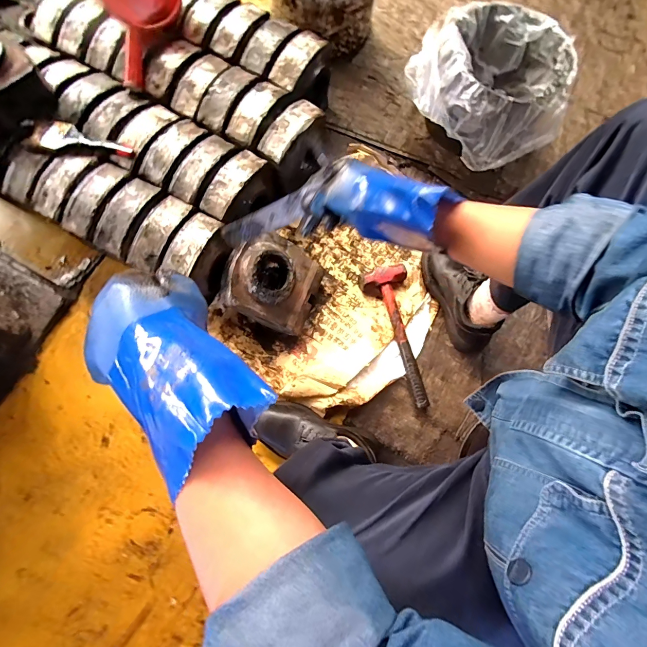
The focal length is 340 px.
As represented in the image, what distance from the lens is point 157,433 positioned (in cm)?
22.5

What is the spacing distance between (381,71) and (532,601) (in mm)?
1057

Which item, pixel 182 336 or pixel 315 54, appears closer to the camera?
pixel 182 336

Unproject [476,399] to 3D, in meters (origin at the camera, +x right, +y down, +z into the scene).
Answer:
(0.199, 0.099, 0.438)

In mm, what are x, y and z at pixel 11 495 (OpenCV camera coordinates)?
(-597, 329, 644)

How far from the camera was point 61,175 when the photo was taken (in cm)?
61.5

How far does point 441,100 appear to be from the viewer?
0.724 meters

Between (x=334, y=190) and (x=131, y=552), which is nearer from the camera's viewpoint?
(x=334, y=190)

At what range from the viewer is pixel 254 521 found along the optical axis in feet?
0.684

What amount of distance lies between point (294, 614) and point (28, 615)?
2.560 feet

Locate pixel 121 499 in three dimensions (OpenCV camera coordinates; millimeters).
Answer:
(-402, 350, 669)

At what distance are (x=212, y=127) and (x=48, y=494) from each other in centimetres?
78.8

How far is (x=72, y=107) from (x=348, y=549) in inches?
34.70

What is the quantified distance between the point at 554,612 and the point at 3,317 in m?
0.930

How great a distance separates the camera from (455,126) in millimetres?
742

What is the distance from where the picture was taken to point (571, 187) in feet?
1.366

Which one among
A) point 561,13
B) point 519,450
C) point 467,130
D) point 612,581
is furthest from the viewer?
point 561,13

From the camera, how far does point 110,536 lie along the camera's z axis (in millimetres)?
649

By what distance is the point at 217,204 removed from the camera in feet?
2.075

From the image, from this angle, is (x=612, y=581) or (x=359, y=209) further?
(x=359, y=209)

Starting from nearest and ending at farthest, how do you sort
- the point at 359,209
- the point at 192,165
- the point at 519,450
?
1. the point at 519,450
2. the point at 359,209
3. the point at 192,165

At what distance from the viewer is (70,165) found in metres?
0.624

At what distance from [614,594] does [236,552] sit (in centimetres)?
20.3
